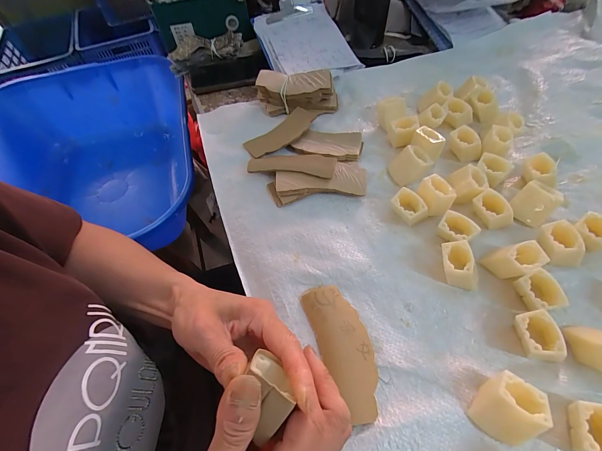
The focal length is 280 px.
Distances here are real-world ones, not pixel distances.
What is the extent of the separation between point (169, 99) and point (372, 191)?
2.336 ft

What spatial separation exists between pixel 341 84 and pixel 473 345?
42.0cm

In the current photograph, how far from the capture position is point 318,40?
1.692 ft

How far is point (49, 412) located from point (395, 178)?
14.99 inches

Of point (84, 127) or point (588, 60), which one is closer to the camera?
point (588, 60)

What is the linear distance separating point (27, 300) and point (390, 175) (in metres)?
0.37

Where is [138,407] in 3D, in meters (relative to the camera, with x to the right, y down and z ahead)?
(-0.130, 0.146, 0.224)

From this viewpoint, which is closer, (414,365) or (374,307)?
(414,365)

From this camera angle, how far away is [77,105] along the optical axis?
0.77 metres

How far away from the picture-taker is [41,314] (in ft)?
0.61

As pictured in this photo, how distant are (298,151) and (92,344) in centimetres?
30.5

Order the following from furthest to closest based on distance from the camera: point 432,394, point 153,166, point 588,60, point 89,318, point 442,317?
point 153,166
point 588,60
point 442,317
point 432,394
point 89,318

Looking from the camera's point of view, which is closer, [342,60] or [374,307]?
[374,307]

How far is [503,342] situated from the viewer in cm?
25.5

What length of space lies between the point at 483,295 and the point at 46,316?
364mm

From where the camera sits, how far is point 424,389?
236 mm

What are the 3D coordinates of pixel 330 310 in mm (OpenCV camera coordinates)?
(28, 82, 269)

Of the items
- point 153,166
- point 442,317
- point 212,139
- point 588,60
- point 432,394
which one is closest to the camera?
point 432,394

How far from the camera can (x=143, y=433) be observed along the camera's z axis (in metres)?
0.22

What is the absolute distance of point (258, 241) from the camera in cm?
32.4

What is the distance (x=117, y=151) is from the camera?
80.5 centimetres

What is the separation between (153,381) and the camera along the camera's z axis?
23.7 centimetres

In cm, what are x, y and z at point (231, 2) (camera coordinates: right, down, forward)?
(-12.8, -41.0, 51.3)
